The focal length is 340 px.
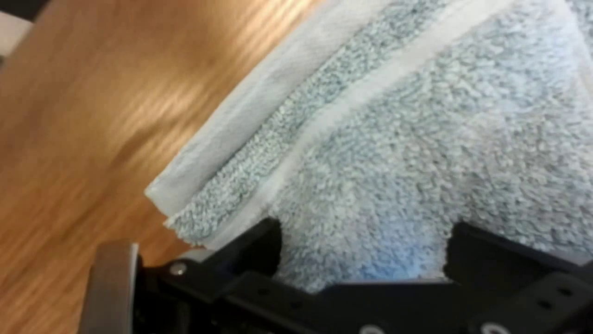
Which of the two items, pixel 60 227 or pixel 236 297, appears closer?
pixel 236 297

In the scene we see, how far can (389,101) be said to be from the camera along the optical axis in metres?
0.13

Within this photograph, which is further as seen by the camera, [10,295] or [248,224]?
[10,295]

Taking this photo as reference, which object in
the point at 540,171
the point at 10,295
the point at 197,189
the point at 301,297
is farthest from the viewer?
the point at 10,295

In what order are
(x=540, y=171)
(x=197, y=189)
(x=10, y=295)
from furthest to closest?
(x=10, y=295) > (x=197, y=189) > (x=540, y=171)

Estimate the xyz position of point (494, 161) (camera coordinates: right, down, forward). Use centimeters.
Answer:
(7.0, -0.3, 12.1)

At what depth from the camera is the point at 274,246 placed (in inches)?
5.11

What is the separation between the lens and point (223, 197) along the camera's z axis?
139 millimetres

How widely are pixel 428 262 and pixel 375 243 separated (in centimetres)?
2.2

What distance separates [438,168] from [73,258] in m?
0.17

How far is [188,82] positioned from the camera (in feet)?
0.47

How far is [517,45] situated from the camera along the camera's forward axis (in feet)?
0.39

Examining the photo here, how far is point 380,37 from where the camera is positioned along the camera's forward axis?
0.12 meters

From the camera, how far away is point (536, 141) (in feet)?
0.39

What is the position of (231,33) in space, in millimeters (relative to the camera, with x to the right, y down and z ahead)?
(-27, -55, 139)

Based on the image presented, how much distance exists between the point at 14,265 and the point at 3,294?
17 millimetres

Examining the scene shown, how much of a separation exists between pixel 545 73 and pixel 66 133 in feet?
0.63

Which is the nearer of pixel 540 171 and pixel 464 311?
pixel 464 311

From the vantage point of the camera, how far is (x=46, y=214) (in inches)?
6.22

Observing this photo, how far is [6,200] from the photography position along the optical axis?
15.9 centimetres

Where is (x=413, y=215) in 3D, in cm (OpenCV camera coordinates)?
(4.4, 1.8, 12.8)

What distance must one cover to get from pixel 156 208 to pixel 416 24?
0.13m
